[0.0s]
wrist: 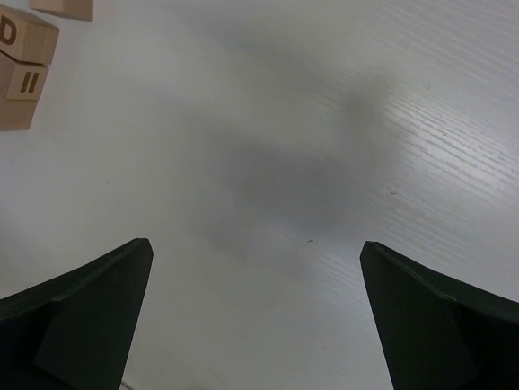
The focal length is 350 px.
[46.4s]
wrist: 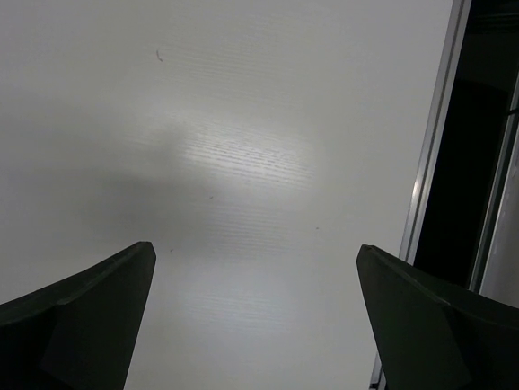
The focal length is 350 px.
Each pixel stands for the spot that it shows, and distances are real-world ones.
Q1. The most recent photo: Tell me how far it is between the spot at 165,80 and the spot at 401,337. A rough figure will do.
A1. 311 mm

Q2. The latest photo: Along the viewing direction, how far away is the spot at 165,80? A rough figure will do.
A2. 340 mm

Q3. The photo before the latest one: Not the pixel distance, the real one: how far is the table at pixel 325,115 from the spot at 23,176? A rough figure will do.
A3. 280 mm

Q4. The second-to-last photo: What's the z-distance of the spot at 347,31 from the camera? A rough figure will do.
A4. 224 mm

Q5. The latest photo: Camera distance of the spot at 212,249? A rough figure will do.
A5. 373 mm

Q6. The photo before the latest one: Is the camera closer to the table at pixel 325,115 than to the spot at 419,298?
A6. no

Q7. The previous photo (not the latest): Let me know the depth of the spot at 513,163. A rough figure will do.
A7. 216 mm

